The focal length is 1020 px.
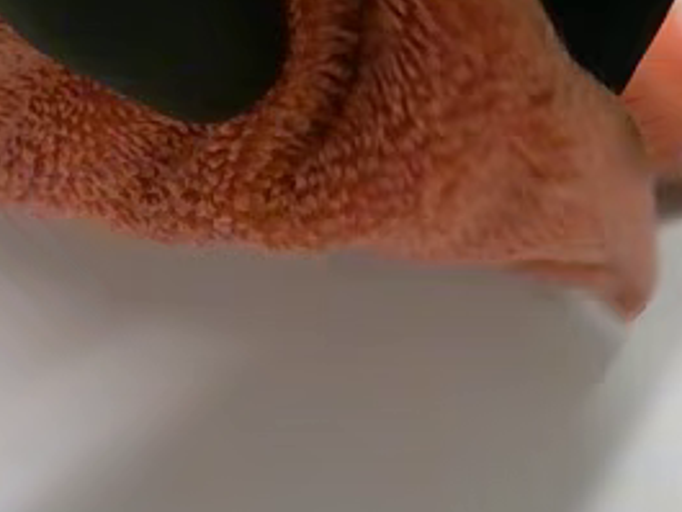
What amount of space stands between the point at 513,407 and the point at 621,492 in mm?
26

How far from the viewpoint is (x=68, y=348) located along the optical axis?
0.550 feet

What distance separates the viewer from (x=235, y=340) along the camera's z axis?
180 millimetres

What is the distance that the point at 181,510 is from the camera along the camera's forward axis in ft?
0.52

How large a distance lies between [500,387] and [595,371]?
0.03 m

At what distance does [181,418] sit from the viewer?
16.7cm

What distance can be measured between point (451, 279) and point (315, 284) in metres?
0.03

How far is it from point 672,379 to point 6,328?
0.445 ft

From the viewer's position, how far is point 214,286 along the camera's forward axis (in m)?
0.19

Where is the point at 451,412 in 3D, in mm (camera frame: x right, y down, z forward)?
(21, 29, 189)

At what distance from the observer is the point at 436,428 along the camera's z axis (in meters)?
0.18

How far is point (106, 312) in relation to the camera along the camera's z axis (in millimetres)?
175

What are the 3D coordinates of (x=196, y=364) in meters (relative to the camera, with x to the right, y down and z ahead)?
(-0.024, 0.018, 0.175)

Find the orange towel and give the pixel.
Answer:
(392,75)

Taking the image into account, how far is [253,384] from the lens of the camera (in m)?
0.18
